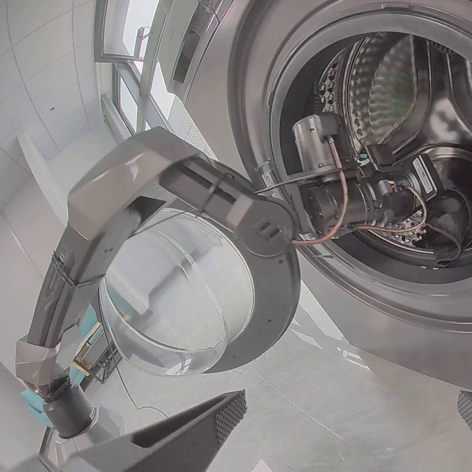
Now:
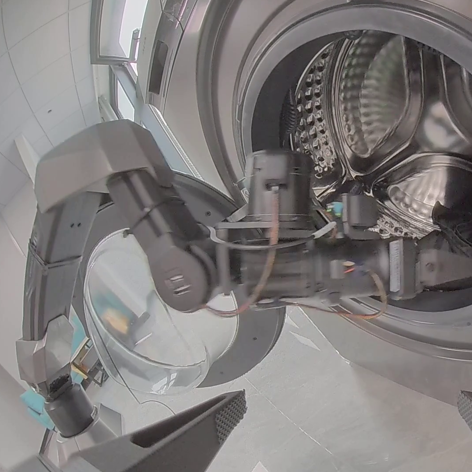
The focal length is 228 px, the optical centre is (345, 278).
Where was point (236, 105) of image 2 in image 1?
[267, 92]
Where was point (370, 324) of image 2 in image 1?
[382, 304]
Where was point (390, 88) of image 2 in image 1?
[397, 86]
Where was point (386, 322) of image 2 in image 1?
[398, 301]
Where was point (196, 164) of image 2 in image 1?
[216, 152]
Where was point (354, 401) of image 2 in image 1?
[363, 387]
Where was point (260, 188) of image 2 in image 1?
moved
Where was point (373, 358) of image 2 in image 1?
[382, 342]
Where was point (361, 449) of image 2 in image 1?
[370, 433]
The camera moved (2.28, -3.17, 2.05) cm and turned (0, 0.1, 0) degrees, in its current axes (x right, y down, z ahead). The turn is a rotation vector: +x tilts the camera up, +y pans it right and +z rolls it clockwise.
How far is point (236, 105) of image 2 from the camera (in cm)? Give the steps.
In image 1: (267, 92)
Lens distortion: too large to triangulate
Depth by eye ≈ 18.6 cm
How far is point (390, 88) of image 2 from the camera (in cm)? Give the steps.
In image 1: (397, 86)
Lens distortion: too large to triangulate
Depth by eye ≈ 32.8 cm
